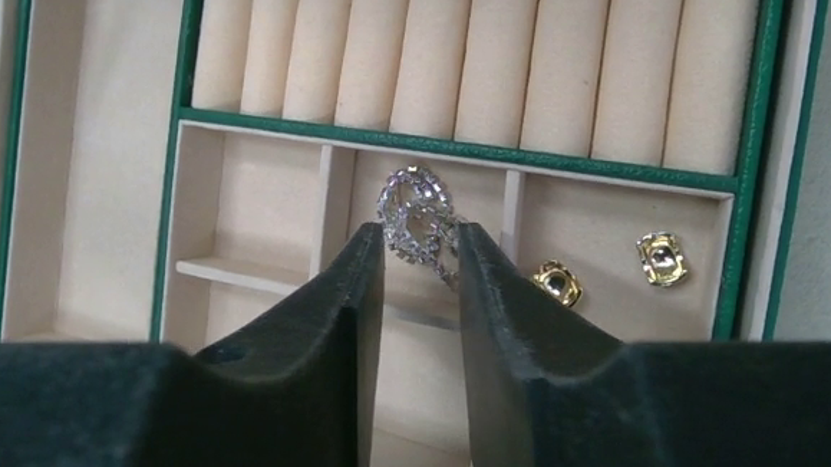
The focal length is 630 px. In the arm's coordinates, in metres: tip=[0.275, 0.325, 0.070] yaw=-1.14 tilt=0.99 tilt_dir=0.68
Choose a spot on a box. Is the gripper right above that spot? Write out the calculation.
Box: pixel (175, 210)
Going straight down, the gripper lands at: (441, 231)
Gap right in the picture ≈ -0.074 m
Gap up in the picture ≈ 0.005 m
Picture right, in the arm's axes = (cos(yaw), sin(yaw)) = (cos(-1.14), sin(-1.14)) = (0.418, -0.909)
Picture up, in the arm's axes = (-sin(yaw), cos(yaw)) = (0.909, 0.418)
Move = gap right × picture right + gap up × picture up = -0.074 × (0.418, -0.909) + 0.005 × (0.909, 0.418) = (-0.026, 0.069) m
New position = tip + move = (0.275, 0.325) + (-0.026, 0.069) = (0.249, 0.394) m
Length of the move = √((-0.026)² + 0.069²) = 0.074 m
Lined up (within 0.02 m)? 0.074 ≥ 0.02, so no
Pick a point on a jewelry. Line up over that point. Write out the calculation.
Jewelry: pixel (662, 255)
Going straight down, the gripper lands at: (441, 231)
Gap right in the picture ≈ 0.055 m
Gap up in the picture ≈ -0.004 m
Picture right, in the arm's axes = (cos(yaw), sin(yaw)) = (cos(-1.14), sin(-1.14)) = (0.418, -0.909)
Picture up, in the arm's axes = (-sin(yaw), cos(yaw)) = (0.909, 0.418)
Move = gap right × picture right + gap up × picture up = 0.055 × (0.418, -0.909) + (-0.004) × (0.909, 0.418) = (0.019, -0.052) m
New position = tip + move = (0.275, 0.325) + (0.019, -0.052) = (0.294, 0.273) m
Length of the move = √(0.019² + (-0.052)²) = 0.055 m
Lined up to begin with (within 0.02 m)? 0.055 ≥ 0.02, so no
